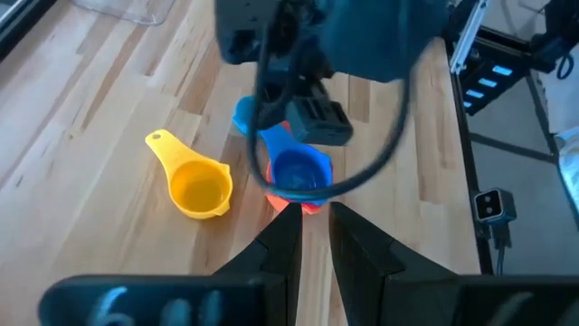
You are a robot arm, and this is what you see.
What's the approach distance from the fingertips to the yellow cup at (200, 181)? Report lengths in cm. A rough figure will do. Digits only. 26
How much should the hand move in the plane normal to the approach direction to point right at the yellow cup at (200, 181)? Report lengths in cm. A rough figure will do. left 13, down 9
